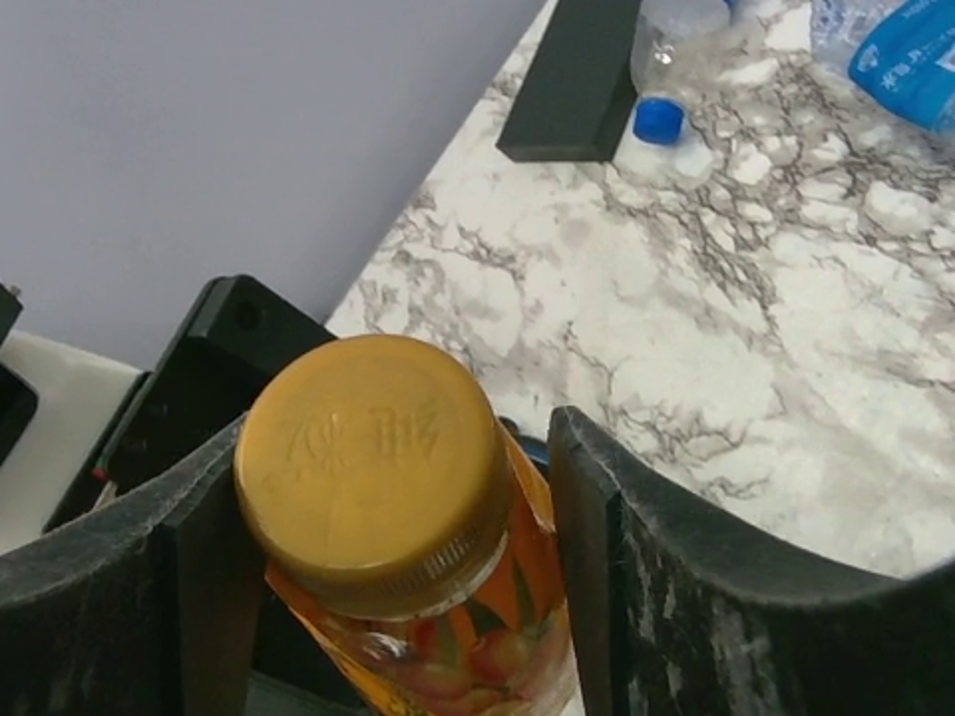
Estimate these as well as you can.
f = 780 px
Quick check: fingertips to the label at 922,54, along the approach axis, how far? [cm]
25 centimetres
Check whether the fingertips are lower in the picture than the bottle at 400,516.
no
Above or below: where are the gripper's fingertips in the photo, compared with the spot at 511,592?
above
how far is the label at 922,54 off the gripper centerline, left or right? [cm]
right: 23 centimetres
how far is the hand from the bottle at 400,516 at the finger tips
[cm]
4 centimetres
